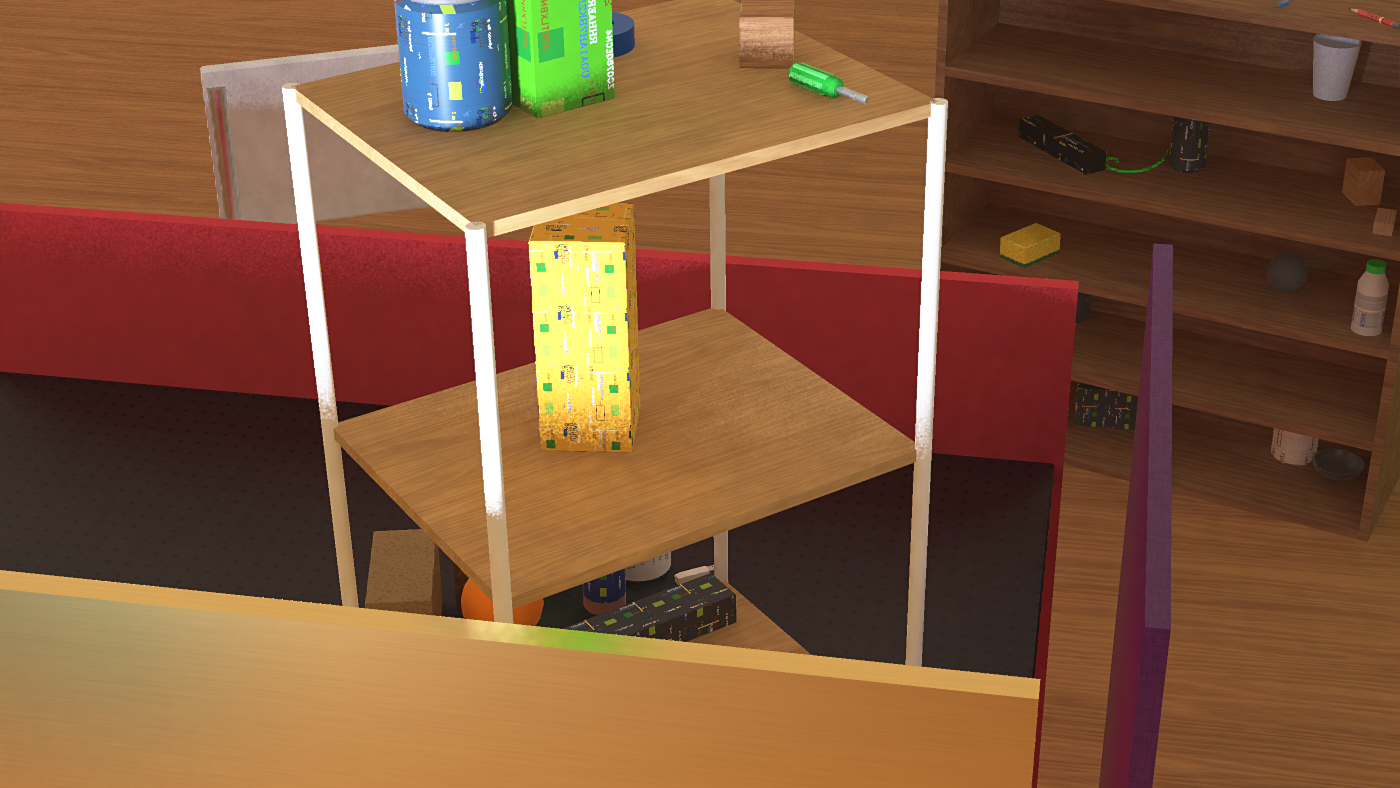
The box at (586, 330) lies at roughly 1.75 metres from the camera.
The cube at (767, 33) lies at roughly 1.71 metres from the camera.
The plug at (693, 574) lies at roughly 2.20 metres from the camera.
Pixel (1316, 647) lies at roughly 3.36 metres from the camera.
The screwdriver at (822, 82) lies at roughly 1.66 metres from the camera.
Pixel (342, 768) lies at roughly 1.41 metres from the camera.
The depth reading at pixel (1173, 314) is 3.88 metres.
